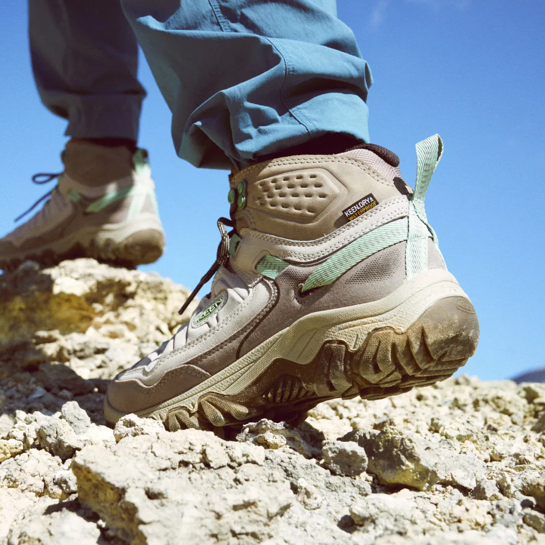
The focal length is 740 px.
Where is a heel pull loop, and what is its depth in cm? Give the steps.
Position in the image: (417, 205)
Opposite edges: (411, 276), (431, 136)
Span in the image = sqrt((431 - 411)^2 + (276 - 136)^2) = 141 px
Physical span ≈ 10.0 cm
Depth = focal length * physical span / span in the image = 740 * 10.0 / 141 = 52.5 cm
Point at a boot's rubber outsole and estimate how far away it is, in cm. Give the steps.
Position in the image: (339, 370)
Opposite edges: (110, 421), (478, 330)
Span in the image = sqrt((478 - 110)^2 + (421 - 330)^2) = 379 px
Physical span ≈ 26.3 cm
Depth = focal length * physical span / span in the image = 740 * 26.3 / 379 = 51.4 cm
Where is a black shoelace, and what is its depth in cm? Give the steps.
Position in the image: (218, 258)
Opposite edges: (183, 313), (233, 207)
Span in the image = sqrt((233 - 183)^2 + (313 - 207)^2) = 117 px
Physical span ≈ 9.2 cm
Depth = focal length * physical span / span in the image = 740 * 9.2 / 117 = 58.2 cm
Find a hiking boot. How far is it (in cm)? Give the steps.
Position in the image: (310, 298)
Opposite edges: (110, 421), (441, 151)
Span in the image = sqrt((441 - 110)^2 + (421 - 151)^2) = 427 px
Physical span ≈ 30.1 cm
Depth = focal length * physical span / span in the image = 740 * 30.1 / 427 = 52.2 cm
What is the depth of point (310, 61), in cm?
52.1
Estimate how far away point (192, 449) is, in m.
0.46
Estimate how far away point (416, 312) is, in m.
0.50
